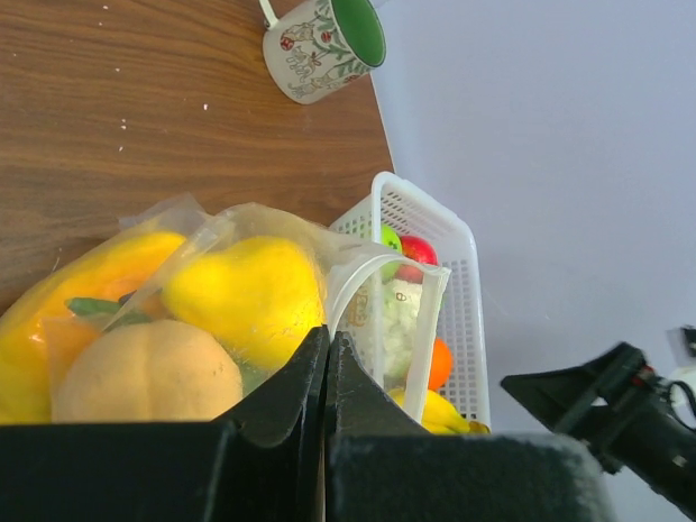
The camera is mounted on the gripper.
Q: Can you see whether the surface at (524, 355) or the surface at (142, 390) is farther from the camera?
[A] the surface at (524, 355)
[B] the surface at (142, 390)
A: A
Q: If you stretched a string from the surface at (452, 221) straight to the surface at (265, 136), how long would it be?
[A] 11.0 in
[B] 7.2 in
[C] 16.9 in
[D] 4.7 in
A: A
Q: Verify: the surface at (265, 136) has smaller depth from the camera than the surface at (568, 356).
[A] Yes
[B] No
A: A
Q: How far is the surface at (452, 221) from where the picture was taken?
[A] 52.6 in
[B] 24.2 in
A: B
